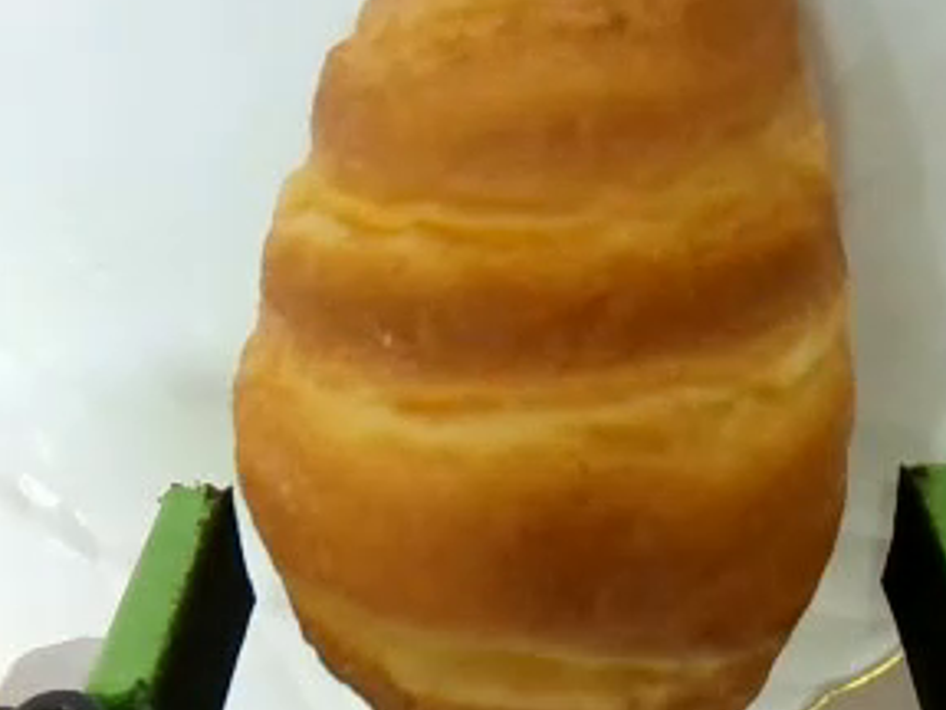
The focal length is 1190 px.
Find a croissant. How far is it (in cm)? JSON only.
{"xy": [543, 396], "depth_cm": 10.5}
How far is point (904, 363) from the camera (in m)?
0.137
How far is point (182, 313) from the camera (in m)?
0.146
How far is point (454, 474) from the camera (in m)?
0.107
